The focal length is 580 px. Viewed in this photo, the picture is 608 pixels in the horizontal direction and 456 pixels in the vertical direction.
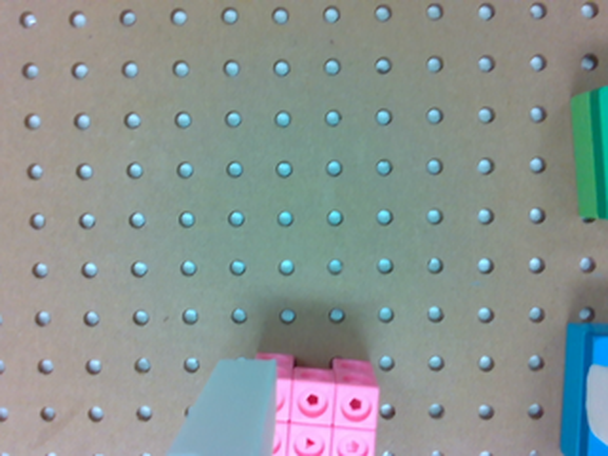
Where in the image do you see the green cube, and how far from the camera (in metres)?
(589, 151), 0.274 metres

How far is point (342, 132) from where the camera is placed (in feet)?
0.94

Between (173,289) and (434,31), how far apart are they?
0.590 feet

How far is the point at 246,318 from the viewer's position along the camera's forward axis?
29.3cm

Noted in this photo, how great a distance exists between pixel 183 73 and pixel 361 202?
4.27 inches

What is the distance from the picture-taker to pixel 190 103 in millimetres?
287

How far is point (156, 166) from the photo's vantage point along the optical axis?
289mm

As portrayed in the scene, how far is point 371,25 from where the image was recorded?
283 millimetres

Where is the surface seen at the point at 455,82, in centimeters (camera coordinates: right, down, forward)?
(7.3, -7.0, 28.5)

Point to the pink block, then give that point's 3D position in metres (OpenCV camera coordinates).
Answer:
[327,407], at (0.010, 0.079, 0.257)

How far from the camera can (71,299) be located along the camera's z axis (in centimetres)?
29.3

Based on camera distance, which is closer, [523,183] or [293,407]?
[293,407]

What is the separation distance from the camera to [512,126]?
28.6cm

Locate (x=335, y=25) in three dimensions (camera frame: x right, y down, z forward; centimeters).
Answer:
(1.5, -9.7, 28.3)

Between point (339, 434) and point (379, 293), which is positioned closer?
point (339, 434)

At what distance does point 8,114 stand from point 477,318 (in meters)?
0.25

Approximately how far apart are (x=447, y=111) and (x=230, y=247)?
12.6 centimetres

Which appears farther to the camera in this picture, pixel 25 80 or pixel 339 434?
pixel 25 80

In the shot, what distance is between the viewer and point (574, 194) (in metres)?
0.29
